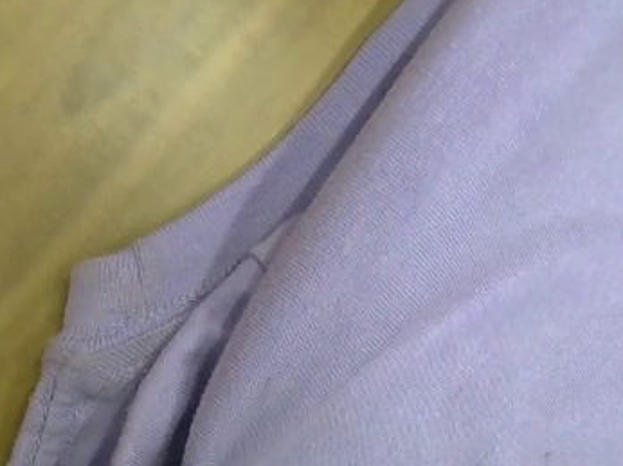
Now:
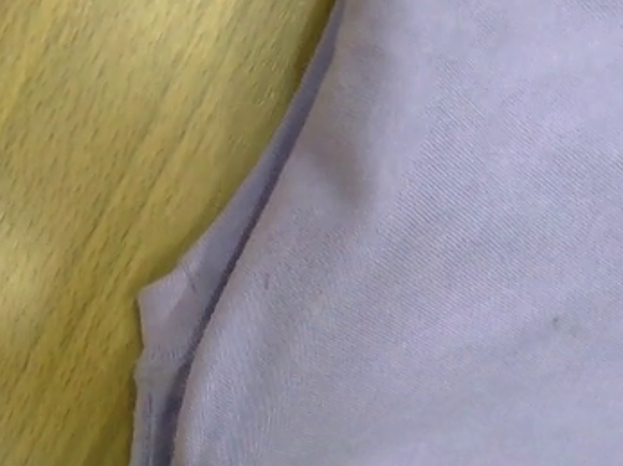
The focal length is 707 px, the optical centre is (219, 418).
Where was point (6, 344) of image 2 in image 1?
out of view
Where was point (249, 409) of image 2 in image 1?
out of view
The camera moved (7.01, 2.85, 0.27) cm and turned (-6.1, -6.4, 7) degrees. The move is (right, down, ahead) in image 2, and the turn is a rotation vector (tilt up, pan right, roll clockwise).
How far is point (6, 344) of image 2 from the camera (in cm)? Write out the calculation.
Same point in image 1: out of view, so can't triangulate
Estimated depth: about 16.3 cm
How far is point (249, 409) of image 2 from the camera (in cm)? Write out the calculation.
Same point in image 1: out of view, so can't triangulate
Estimated depth: about 15.8 cm
